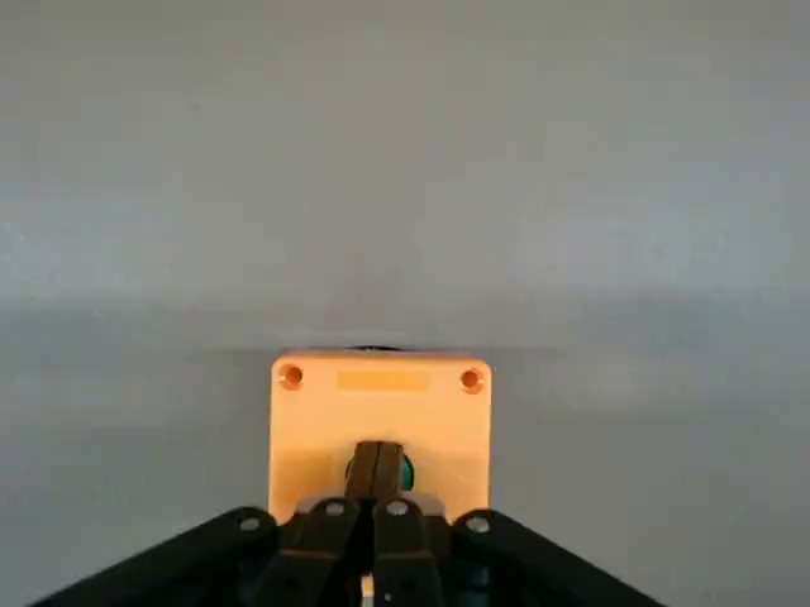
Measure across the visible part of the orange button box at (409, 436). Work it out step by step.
True size: about 7.4 cm
Edges: (270, 436), (490, 436)
Apparent size = 490 - 270 = 220 px
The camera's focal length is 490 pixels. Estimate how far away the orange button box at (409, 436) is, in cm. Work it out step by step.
Depth = focal length * true size / apparent size = 490 * 7.4 / 220 = 16.5 cm
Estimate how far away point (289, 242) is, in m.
0.225
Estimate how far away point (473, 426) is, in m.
0.168
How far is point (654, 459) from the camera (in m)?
0.238
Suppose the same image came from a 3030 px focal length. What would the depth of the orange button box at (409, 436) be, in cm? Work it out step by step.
Depth = focal length * true size / apparent size = 3030 * 7.4 / 220 = 101.9 cm
